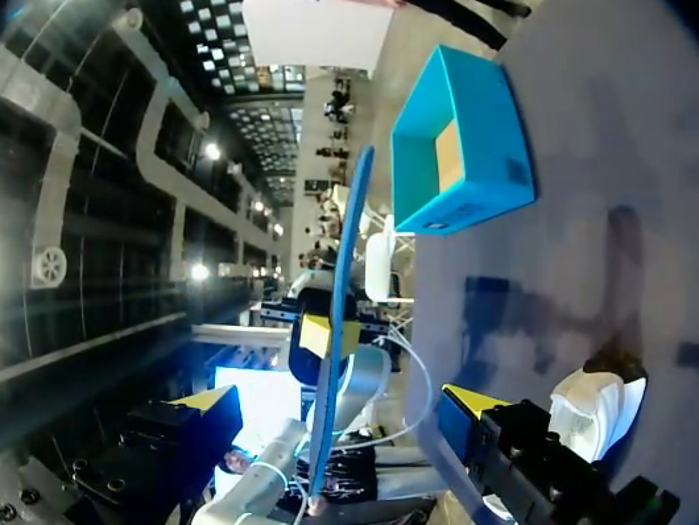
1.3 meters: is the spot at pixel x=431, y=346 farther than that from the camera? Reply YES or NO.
NO

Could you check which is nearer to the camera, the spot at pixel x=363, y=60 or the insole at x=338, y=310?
insole at x=338, y=310

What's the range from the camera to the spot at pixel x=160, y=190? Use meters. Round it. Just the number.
4.87

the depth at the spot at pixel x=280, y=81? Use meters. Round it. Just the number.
5.80

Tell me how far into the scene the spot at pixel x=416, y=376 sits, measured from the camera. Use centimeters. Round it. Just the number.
85

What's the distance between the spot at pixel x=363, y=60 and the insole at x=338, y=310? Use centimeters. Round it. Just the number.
629

